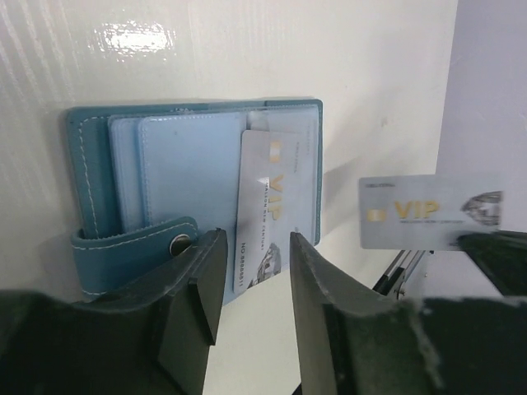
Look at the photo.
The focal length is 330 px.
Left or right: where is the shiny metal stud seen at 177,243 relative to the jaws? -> left
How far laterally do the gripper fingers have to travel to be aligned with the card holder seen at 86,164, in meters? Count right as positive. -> -0.056
